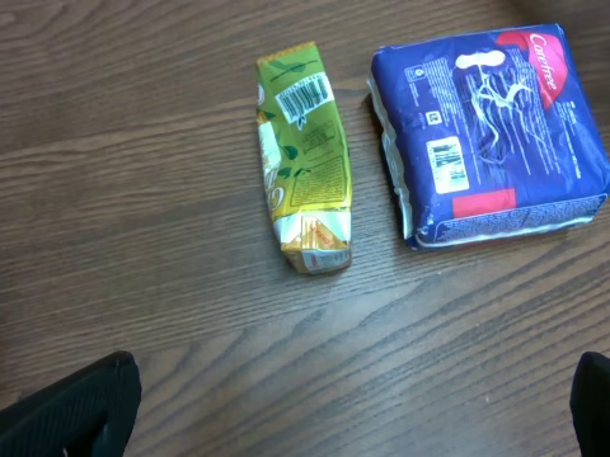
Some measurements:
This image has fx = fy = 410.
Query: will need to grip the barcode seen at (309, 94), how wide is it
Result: 0.019m wide.
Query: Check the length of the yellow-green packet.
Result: Looks like 0.135m.
